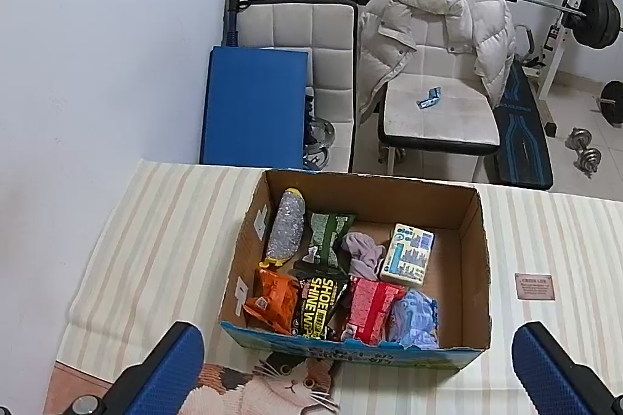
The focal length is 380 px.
After swapping the blue pouch located at (416, 319) with the orange pack located at (272, 295), is the blue pouch located at (416, 319) on the left or right side of the orange pack located at (272, 295), as seen by the camera?
=> left
Sliding the blue pouch located at (416, 319) straight sideways out of the frame, which way is the longer trip, right or left?
=> left
Tapping the white-blue tissue pack located at (406, 253) on its left edge sends it which way, toward the centre or away from the centre of the image?
=> away from the centre
